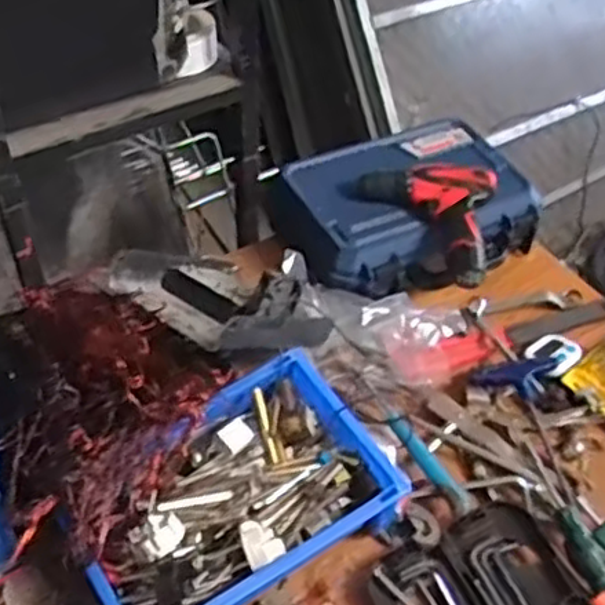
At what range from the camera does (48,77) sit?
1.057 meters

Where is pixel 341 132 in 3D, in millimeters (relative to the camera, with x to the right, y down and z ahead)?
(98, -427, 2082)

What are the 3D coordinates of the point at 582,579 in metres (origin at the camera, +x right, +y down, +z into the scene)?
(0.304, 0.301, 0.894)

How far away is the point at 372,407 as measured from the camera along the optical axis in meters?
1.012

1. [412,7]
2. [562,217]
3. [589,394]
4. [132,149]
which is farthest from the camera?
[562,217]

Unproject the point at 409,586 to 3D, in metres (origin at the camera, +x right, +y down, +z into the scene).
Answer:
(0.114, 0.299, 0.877)

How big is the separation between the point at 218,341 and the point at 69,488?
0.216 meters

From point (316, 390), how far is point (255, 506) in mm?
154

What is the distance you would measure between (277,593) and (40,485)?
28.0cm

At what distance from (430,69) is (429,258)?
1.052 m

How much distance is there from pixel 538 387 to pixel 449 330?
0.137 meters

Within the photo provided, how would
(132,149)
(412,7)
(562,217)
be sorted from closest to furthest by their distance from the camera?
(132,149) → (412,7) → (562,217)

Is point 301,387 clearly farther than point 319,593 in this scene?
Yes

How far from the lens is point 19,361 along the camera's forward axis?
2.752ft

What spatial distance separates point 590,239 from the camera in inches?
95.45

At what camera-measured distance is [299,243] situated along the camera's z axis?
1.199 metres

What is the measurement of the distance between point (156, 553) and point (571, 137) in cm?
193.8

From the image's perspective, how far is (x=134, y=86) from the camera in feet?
3.809

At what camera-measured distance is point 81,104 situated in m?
1.113

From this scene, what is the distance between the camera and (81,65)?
3.546ft

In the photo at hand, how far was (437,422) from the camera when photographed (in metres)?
1.043

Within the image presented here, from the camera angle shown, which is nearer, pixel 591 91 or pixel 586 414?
pixel 586 414
